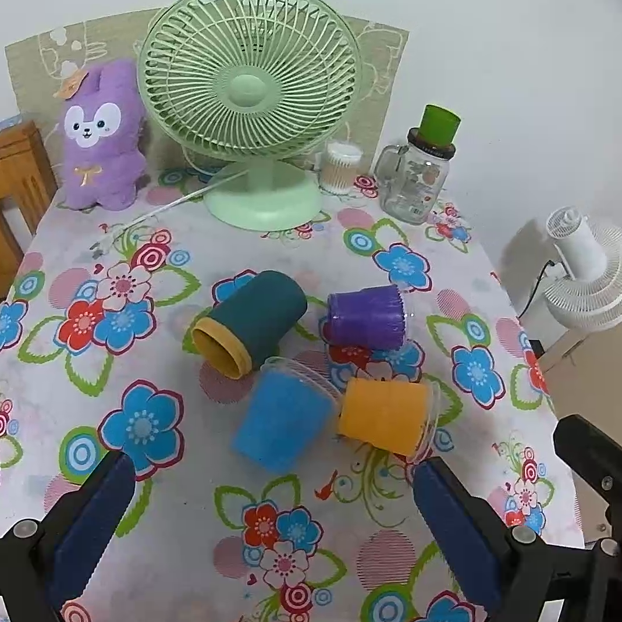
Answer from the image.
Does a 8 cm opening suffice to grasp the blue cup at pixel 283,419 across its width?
Yes
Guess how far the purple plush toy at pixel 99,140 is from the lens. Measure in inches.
15 in
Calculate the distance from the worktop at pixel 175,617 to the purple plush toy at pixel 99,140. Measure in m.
0.55 m
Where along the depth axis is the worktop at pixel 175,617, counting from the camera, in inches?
9 in
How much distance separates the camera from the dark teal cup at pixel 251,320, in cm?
32 cm
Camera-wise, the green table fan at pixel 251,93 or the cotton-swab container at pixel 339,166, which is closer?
The green table fan
